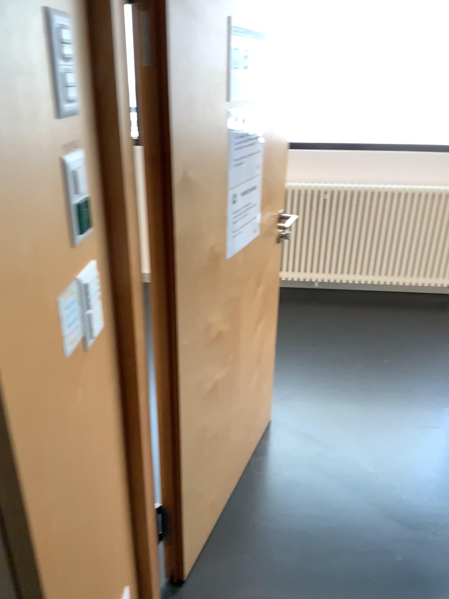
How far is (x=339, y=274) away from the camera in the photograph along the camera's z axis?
380 centimetres

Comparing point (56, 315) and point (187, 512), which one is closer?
point (56, 315)

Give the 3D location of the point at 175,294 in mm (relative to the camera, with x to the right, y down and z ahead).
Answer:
(-123, 5, 1267)

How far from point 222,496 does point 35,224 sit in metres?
1.54

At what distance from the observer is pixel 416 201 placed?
3.52 m

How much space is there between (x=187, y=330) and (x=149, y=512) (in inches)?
20.5

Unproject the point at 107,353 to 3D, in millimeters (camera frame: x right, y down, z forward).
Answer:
(-247, 129, 1060)

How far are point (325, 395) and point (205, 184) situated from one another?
1.67 meters

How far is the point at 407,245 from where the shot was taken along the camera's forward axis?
3646 millimetres

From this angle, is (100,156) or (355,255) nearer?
(100,156)

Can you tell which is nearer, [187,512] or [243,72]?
[243,72]

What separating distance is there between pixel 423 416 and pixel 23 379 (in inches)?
89.1

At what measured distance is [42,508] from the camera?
29.9 inches

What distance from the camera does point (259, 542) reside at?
181 cm

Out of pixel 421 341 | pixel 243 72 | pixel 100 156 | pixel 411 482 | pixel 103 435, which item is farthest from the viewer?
pixel 421 341

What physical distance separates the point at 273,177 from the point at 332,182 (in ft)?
6.14

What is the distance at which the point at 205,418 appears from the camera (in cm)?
162

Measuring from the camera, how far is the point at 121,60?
94 centimetres

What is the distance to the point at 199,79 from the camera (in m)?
1.18

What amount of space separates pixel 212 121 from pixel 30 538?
3.31 feet

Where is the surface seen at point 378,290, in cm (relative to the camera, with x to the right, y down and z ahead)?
(119, -2, 381)

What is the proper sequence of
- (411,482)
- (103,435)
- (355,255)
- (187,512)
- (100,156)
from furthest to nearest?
(355,255)
(411,482)
(187,512)
(103,435)
(100,156)

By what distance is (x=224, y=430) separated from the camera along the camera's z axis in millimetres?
1821
